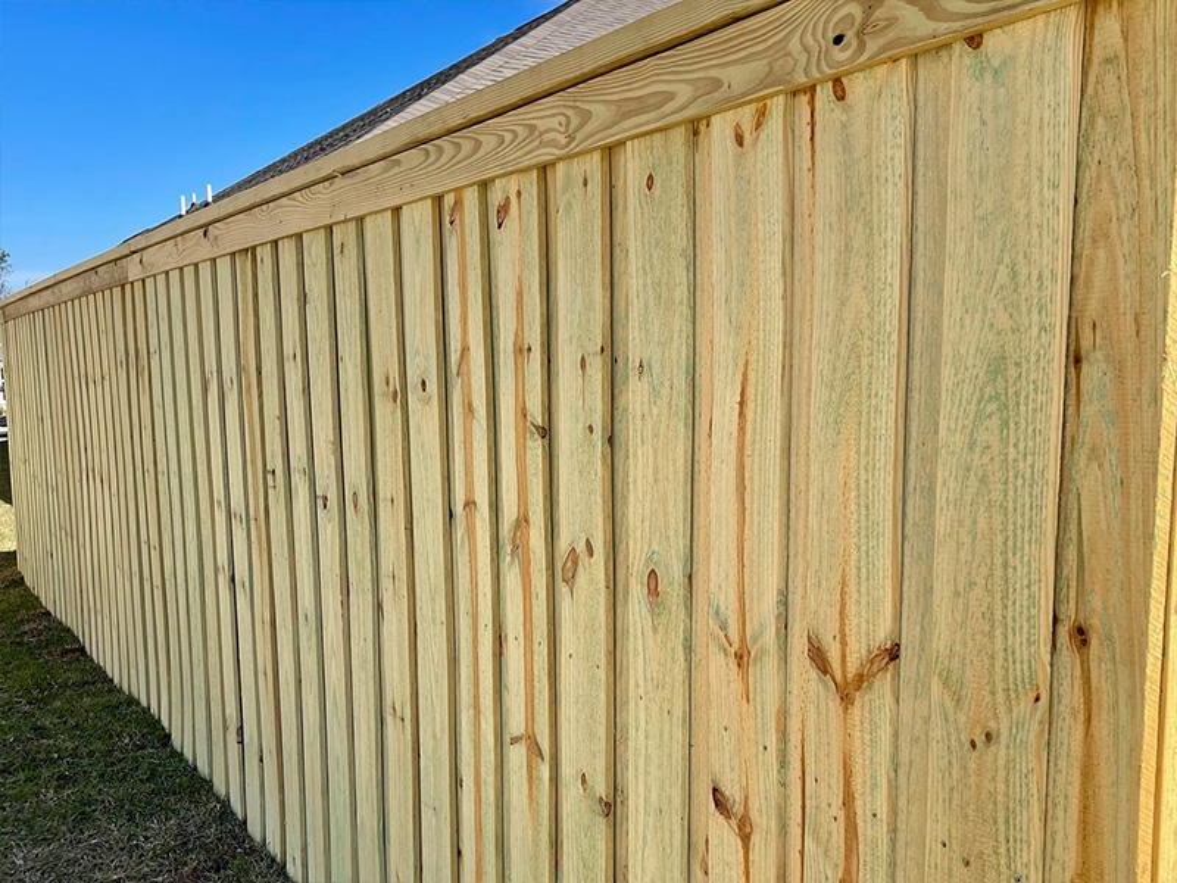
[request] the depth at the treated pine lumber at <262, 555>?
[reply] ~3.13 metres
[request] 3 metres: is pixel <593, 252> farther than that from the camera? (yes/no)
[reply] no
[request] Distance between the treated pine lumber at <262, 555> and pixel <976, 582> please
[reply] ~2.12 metres
[request] Would you say pixel <976, 582> or pixel <342, 172> is farther from the camera?
[reply] pixel <342, 172>
[request] I want to know how far pixel <798, 96> is from pixel <342, 172>.
[reply] ~1.28 metres
